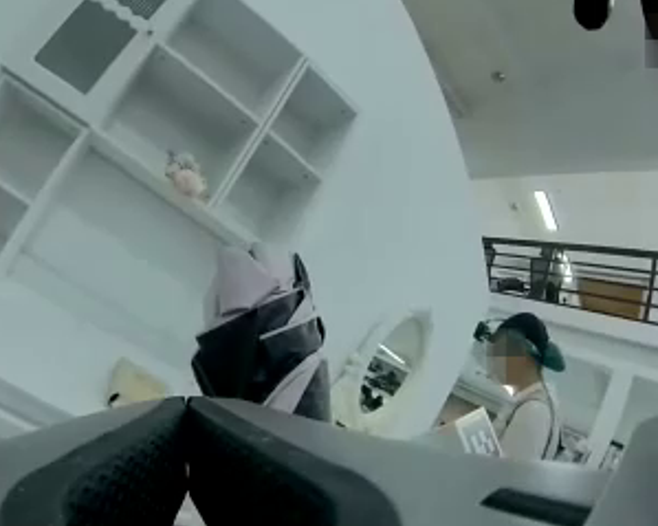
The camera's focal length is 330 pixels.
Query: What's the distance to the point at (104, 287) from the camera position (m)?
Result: Its depth is about 0.969 m.
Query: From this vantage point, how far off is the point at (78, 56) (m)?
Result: Somewhere near 0.615 m.
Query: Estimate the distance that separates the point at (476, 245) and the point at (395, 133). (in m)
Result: It comes to 1.109 m.
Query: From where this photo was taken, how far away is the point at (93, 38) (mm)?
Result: 635 mm from the camera.
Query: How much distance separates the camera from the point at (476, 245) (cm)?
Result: That's 251.2 cm.
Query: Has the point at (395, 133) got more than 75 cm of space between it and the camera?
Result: yes
